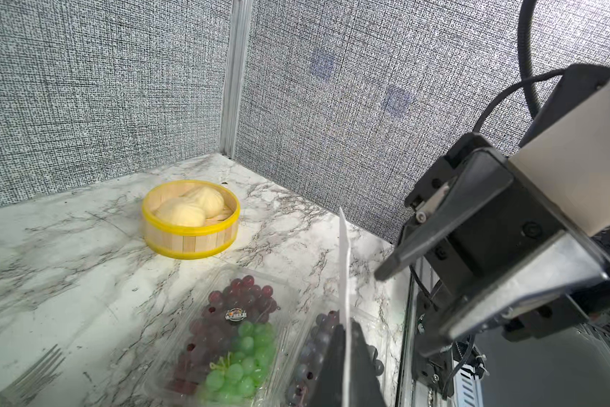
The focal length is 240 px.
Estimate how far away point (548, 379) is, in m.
0.49
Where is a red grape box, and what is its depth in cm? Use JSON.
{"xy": [221, 361], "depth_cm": 27.0}
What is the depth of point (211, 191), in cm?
49.5
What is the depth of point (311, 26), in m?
0.64
